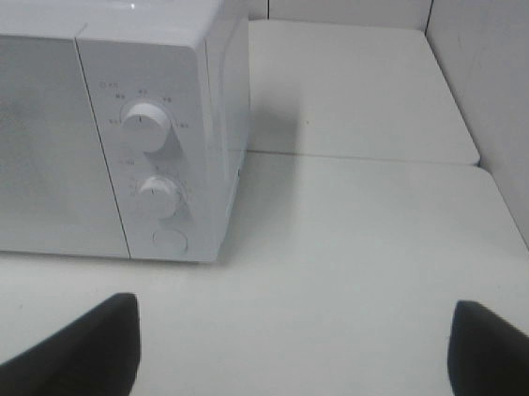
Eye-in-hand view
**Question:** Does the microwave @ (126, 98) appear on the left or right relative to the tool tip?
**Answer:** Easy: left.

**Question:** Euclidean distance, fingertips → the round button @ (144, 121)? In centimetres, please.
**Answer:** Roughly 29.6 centimetres.

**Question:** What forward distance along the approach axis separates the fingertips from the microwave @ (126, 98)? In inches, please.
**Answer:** 11.0 inches or so.

